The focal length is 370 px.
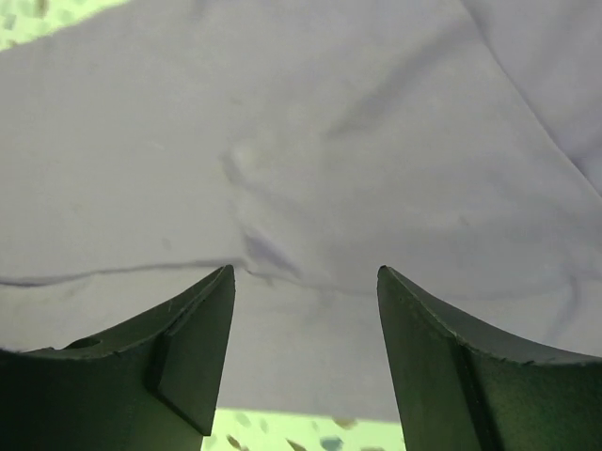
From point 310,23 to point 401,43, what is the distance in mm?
62

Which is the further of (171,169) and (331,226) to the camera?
(171,169)

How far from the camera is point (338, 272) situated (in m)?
0.260

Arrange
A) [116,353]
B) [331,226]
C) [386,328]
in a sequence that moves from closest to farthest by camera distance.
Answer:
[116,353] → [386,328] → [331,226]

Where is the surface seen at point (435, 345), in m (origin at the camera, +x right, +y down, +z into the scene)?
(0.028, 0.025, 0.082)

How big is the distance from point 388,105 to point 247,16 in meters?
0.120

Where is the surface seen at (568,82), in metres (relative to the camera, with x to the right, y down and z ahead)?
(0.140, -0.080, 0.196)

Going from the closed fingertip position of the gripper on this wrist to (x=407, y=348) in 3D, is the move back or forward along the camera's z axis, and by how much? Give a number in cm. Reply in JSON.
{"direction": "back", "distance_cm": 4.5}

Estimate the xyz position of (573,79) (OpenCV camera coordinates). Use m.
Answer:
(0.142, -0.081, 0.195)

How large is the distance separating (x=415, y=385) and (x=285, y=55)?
8.95 inches

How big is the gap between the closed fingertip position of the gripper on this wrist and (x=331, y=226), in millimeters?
111

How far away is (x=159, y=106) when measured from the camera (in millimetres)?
296

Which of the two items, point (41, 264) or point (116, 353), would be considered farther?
point (41, 264)

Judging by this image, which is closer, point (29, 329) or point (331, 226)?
point (331, 226)

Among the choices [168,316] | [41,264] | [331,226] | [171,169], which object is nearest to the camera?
[168,316]

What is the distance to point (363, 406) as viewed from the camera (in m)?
0.267

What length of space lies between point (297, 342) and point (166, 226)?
0.475ft

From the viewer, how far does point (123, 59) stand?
0.303 metres

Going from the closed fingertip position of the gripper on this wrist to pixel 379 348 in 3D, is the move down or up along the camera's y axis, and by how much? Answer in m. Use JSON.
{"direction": "down", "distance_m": 0.063}

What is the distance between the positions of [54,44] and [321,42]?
257 millimetres

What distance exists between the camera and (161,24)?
28.5 centimetres

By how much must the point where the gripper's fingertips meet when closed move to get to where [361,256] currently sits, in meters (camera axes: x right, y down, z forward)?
(0.038, -0.001, 0.103)

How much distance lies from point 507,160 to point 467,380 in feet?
0.600

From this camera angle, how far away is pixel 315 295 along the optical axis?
10.58 inches

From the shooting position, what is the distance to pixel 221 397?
0.314 m

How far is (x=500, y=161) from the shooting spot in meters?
0.214

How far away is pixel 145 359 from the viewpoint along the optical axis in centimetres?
6.8
